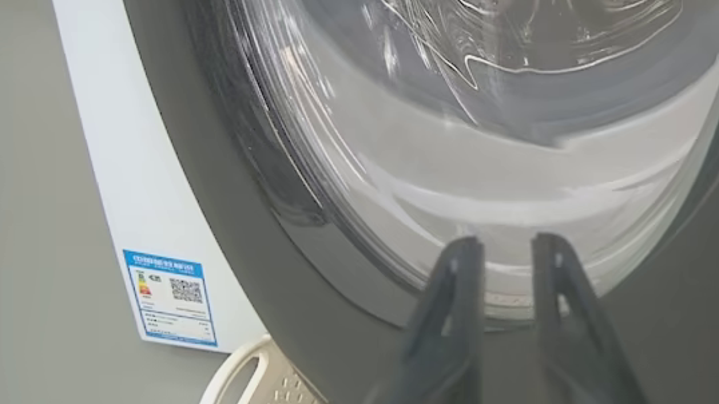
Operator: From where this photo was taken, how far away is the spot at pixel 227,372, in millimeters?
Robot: 483
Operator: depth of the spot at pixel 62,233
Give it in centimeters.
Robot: 80.5
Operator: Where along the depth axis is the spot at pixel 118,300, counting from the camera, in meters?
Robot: 0.729
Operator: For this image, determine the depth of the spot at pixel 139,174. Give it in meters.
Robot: 0.539
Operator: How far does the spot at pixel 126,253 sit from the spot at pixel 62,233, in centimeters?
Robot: 24.3
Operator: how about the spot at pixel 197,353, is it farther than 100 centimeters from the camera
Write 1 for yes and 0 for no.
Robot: 0
